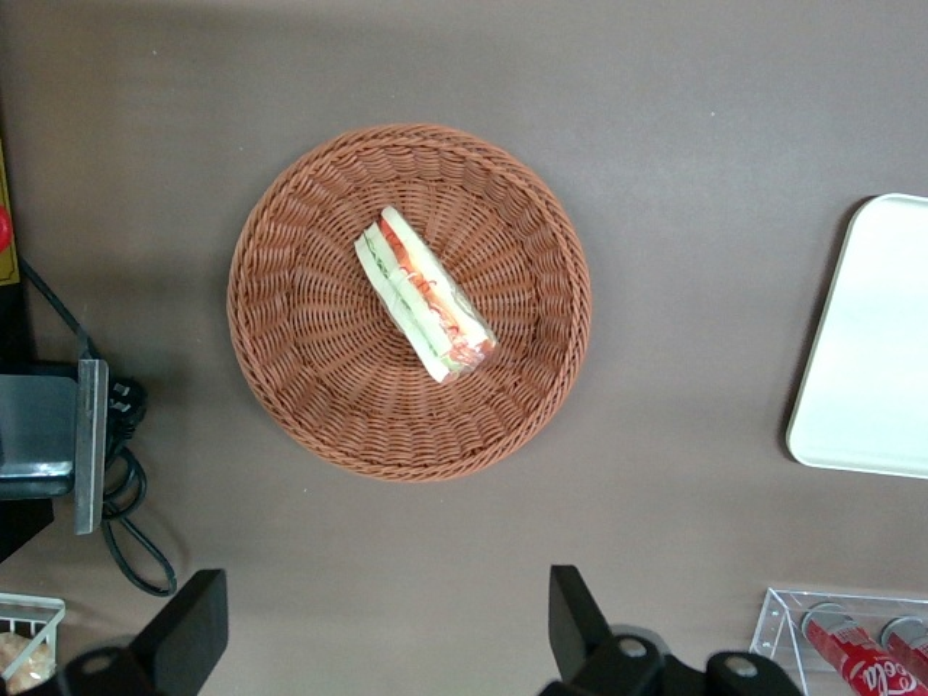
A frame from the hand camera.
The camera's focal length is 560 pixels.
Compare the cream tray with the sandwich: which one is closer to the camera?
The sandwich.

For a 0.55 m opening, is the round reddish-brown basket narrow enough? Yes or no?
Yes.

Depth to the round reddish-brown basket, please.
0.501 m.

Between the cream tray at column 870, row 348 and the sandwich at column 425, row 295, what's the distance?
0.442 m.

